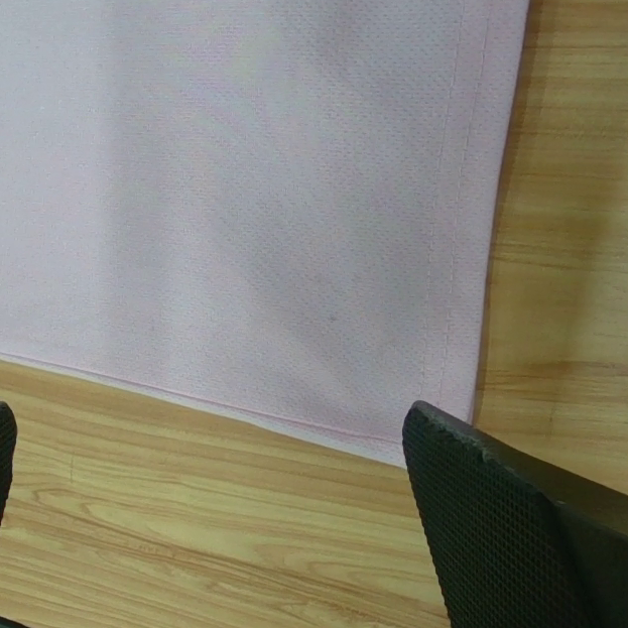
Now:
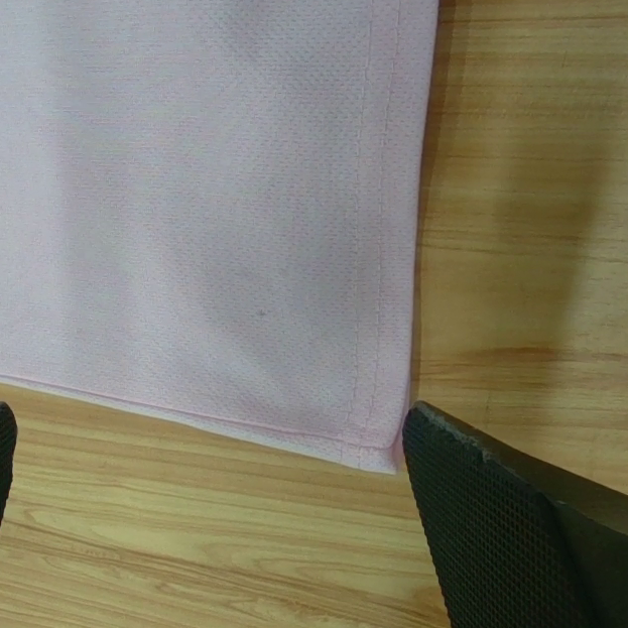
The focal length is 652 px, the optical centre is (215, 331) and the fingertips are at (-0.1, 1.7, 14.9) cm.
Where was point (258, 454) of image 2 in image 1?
[320, 456]
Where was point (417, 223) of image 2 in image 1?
[491, 236]
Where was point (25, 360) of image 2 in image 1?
[96, 354]
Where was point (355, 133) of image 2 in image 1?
[436, 148]
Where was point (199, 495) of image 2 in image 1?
[257, 495]
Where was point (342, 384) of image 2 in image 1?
[407, 389]
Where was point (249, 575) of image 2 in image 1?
[301, 577]
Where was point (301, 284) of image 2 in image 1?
[374, 291]
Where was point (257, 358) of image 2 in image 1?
[325, 361]
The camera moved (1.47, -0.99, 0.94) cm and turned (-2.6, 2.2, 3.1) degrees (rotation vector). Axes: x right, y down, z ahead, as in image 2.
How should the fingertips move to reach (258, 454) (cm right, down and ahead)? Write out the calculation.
In image 1: (320, 456)
Lens distortion: small
Without the rotation = (320, 456) rotated by (2.6, -2.2, -3.1) degrees = (300, 420)
Disparity in x = 300 - 258 = 42 px
Pixels from centre = 300 - 215 = 85 px
Depth = (focal length × move right - pixels from centre × move ahead) / disparity = (652 × 1.47 - 85 × 0.94) / 42 = (958.44 - 79.9) / 42 = 878.54 / 42 = 20.9 cm
Right of the camera = (x - centre x) × depth / focal length = (258 - 215) × 20.9 / 652 = 1.4 cm
Down from the camera = (y - centre y) × depth / focal length = (454 - 331) × 20.9 / 652 = 3.9 cm
From the fingertips = (right, down, depth) - fingertips = (1.4, 3.9, 20.9) - (-0.1, 1.7, 14.9) = (1.5, 2.2, 6.0) cm
Would closing now pinch that exact spot? no
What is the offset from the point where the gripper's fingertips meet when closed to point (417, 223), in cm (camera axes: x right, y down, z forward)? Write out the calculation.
In image 1: (491, 236)
Lens distortion: small
Without the rotation = (491, 236) rotated by (2.6, -2.2, -3.1) degrees = (458, 193)
Disparity in x = 458 - 417 = 41 px
Pixels from centre = 458 - 215 = 243 px
Depth = (focal length × move right - pixels from centre × move ahead) / disparity = (652 × 1.47 - 243 × 0.94) / 41 = (958.44 - 228.42) / 41 = 730.02 / 41 = 17.8 cm
Right of the camera = (x - centre x) × depth / focal length = (417 - 215) × 17.8 / 652 = 5.5 cm
Down from the camera = (y - centre y) × depth / focal length = (223 - 331) × 17.8 / 652 = -2.9 cm
From the fingertips = (right, down, depth) - fingertips = (5.5, -2.9, 17.8) - (-0.1, 1.7, 14.9) = (5.6, -4.6, 2.9) cm
Would closing now pinch that exact spot? no
